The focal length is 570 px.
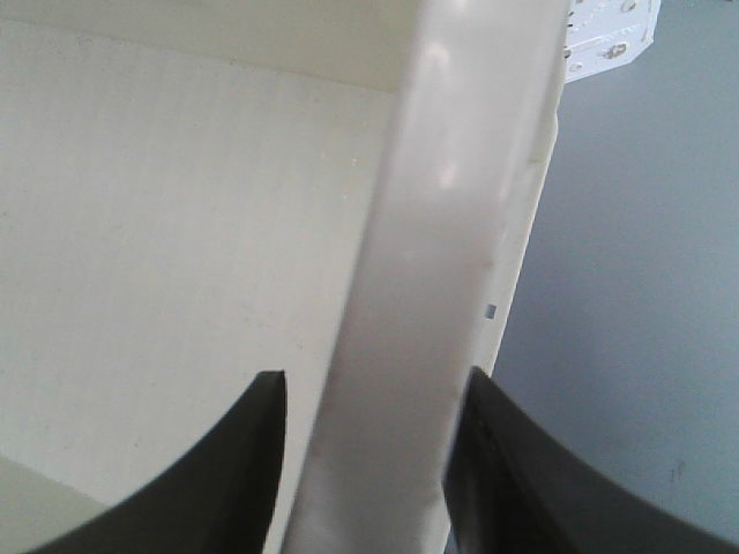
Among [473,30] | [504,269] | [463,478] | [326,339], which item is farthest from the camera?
[504,269]

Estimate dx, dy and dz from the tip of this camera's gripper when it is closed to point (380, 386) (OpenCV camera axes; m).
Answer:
(0.001, -0.011, -0.037)

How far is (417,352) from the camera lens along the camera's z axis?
0.084m

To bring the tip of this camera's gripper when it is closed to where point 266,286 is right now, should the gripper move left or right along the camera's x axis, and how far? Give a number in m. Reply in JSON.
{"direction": "left", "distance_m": 0.055}

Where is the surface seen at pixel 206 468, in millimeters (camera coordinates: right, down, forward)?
(-22, 28, 78)

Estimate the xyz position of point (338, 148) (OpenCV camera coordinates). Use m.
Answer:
(-0.016, -0.057, 0.295)

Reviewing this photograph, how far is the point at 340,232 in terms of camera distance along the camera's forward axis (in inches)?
11.63

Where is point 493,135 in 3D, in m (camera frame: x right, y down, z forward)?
(0.017, -0.017, 0.080)

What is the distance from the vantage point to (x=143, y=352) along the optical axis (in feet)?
1.046

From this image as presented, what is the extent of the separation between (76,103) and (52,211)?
65 mm

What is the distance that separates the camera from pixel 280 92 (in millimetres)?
301

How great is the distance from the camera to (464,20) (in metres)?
0.079

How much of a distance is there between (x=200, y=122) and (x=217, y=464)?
268 mm

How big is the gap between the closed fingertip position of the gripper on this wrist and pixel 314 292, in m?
0.178

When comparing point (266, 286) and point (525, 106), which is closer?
point (525, 106)

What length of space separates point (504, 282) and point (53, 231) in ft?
1.144

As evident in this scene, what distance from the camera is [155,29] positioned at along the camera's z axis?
29.2 cm

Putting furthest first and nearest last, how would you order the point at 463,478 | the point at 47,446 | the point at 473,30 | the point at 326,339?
the point at 47,446 → the point at 326,339 → the point at 463,478 → the point at 473,30

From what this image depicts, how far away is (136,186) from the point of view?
326 mm

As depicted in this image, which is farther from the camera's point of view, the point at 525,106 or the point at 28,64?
the point at 28,64

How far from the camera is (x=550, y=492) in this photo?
7.8 cm

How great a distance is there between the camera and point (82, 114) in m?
0.336

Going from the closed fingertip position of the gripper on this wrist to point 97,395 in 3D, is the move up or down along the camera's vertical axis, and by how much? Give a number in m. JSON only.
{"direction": "down", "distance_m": 0.047}

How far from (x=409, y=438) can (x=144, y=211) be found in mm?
278

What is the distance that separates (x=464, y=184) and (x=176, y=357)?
0.269m

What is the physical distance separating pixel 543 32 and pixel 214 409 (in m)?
0.269

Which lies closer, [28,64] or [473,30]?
[473,30]
